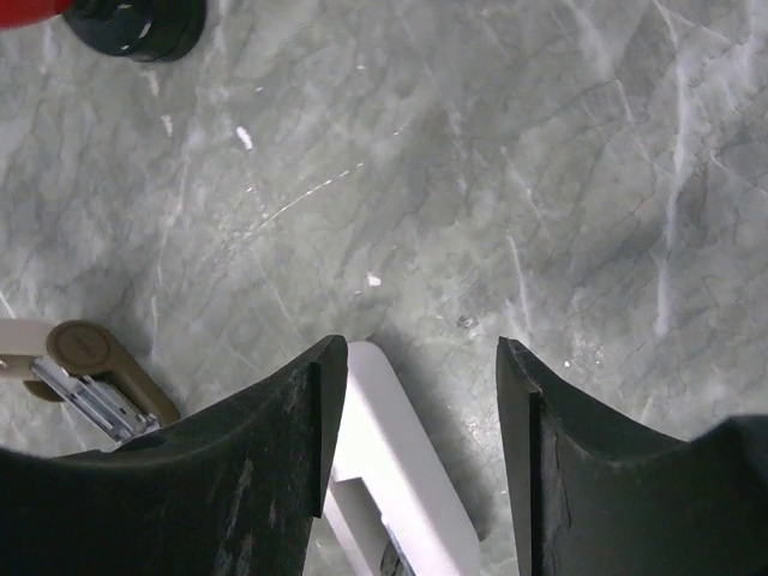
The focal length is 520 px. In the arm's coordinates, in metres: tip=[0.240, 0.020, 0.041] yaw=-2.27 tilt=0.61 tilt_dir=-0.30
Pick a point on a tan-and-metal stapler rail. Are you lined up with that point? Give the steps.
Tan-and-metal stapler rail: pixel (91, 372)
Where the gripper would land if lowered vertically: (453, 307)
Gap right in the picture ≈ -0.150 m
Gap up in the picture ≈ -0.036 m
Picture right, in the arm's axes = (cos(yaw), sin(yaw)) = (cos(-2.27), sin(-2.27)) = (-0.644, -0.765)
Picture up, in the arm's axes = (-sin(yaw), cos(yaw)) = (0.765, -0.644)
Move = gap right × picture right + gap up × picture up = -0.150 × (-0.644, -0.765) + (-0.036) × (0.765, -0.644) = (0.069, 0.138) m
Goal = tip + move = (0.240, 0.020) + (0.069, 0.138) = (0.309, 0.158) m
Length of the move = √(0.069² + 0.138²) = 0.154 m
Lined up (within 0.02 m)? 0.154 ≥ 0.02, so no
